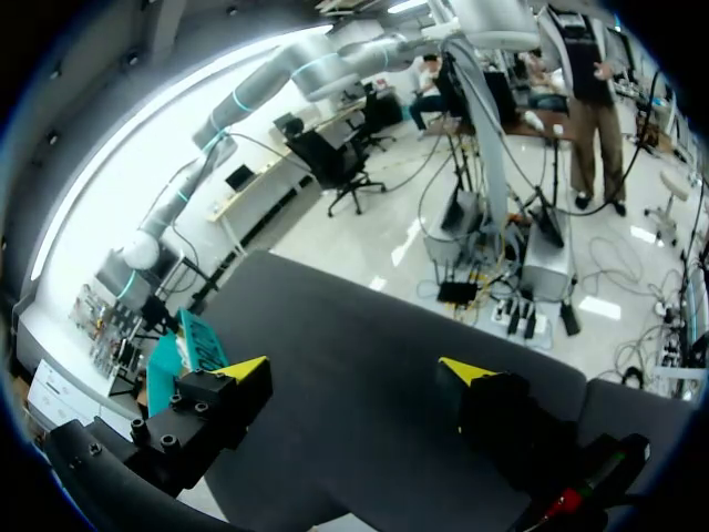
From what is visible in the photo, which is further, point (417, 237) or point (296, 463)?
point (417, 237)

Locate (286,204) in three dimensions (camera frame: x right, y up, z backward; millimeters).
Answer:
(-1081, 1060, -3454)

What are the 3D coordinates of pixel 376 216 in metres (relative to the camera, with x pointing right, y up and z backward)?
(0.188, 0.502, -2.075)

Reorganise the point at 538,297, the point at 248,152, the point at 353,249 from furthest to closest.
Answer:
the point at 248,152, the point at 353,249, the point at 538,297

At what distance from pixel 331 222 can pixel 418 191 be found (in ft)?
3.051

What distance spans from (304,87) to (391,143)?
3314 mm

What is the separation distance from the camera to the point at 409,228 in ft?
5.807

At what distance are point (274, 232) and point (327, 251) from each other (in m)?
1.236

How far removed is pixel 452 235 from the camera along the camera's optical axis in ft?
3.510

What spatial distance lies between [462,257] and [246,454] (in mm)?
1202

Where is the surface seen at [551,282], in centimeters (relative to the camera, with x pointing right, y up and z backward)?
(83.5, -4.2, -74.1)

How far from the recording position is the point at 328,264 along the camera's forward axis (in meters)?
1.944

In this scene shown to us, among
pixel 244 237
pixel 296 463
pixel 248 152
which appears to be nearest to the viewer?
pixel 296 463

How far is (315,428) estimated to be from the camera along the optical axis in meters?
0.364

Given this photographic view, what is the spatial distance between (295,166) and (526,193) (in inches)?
125.95

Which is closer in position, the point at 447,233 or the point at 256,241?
the point at 447,233

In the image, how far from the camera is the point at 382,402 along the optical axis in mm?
351

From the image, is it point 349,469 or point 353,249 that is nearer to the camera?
point 349,469

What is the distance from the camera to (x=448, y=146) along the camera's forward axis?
243.9 centimetres

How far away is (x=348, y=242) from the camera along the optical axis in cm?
202.2

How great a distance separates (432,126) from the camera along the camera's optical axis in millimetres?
1092

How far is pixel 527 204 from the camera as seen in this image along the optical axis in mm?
865

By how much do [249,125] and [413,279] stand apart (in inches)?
120.53
